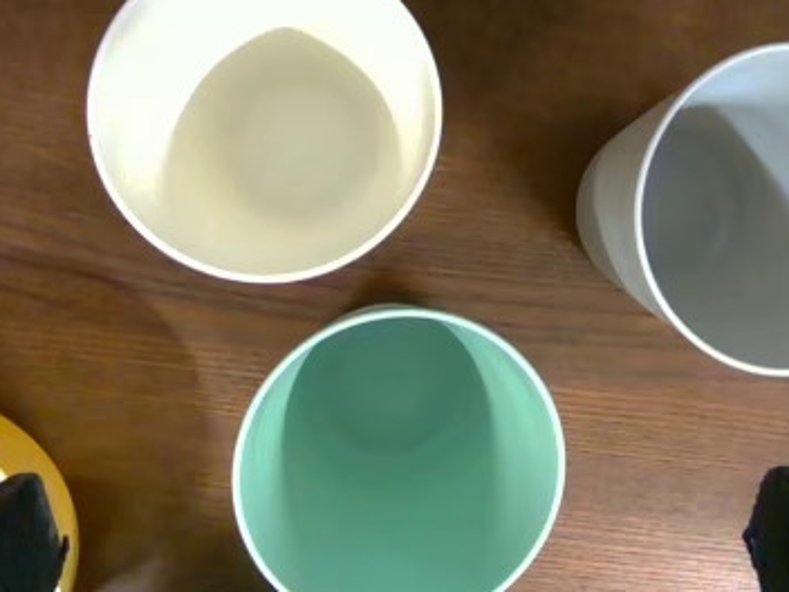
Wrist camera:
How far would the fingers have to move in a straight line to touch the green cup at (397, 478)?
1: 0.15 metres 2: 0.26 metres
1
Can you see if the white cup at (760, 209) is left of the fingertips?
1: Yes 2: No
2
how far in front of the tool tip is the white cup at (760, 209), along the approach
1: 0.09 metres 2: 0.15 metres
2
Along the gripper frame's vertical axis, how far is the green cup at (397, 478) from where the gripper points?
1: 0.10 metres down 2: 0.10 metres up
1
